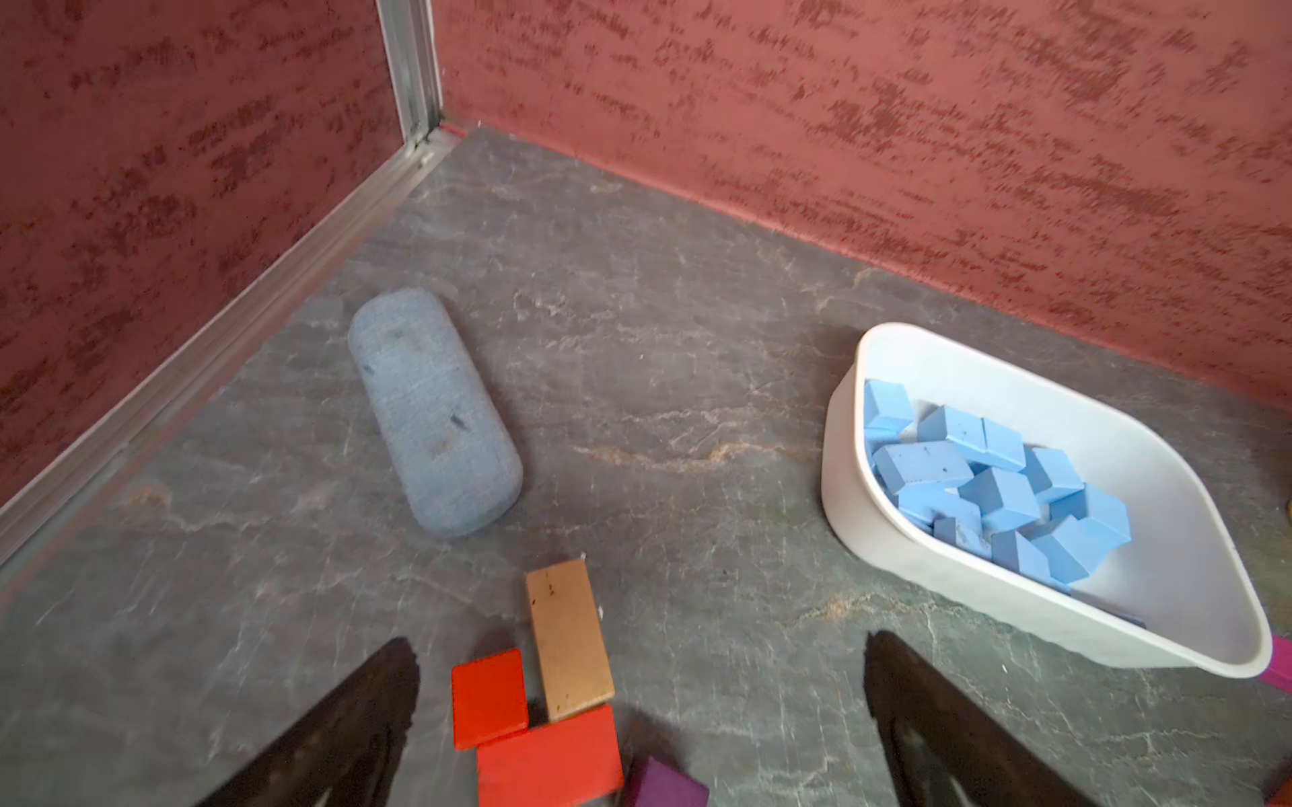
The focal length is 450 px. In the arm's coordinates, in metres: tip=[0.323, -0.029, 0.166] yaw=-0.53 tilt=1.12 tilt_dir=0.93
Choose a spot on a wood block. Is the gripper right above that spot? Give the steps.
Wood block: at (569, 636)
Going straight down, the gripper lands at: (578, 710)
Offset right in the image ≈ -0.007 m
Offset up in the image ≈ 0.027 m
Image right, in the arm's axes = (cos(yaw), sin(yaw)) = (cos(-0.53), sin(-0.53)) = (0.863, -0.506)
Image up, in the arm's axes = (-sin(yaw), cos(yaw)) = (0.506, 0.863)
Move = offset right * image right + offset up * image up = -0.007 * (0.863, -0.506) + 0.027 * (0.506, 0.863) = (0.008, 0.027) m
New position = tip + move = (0.323, -0.029) + (0.008, 0.027) = (0.331, -0.002) m
Length of the move = sqrt(0.008^2 + 0.027^2) = 0.028 m
Lined up (within 0.02 m)? 0.028 >= 0.02, so no
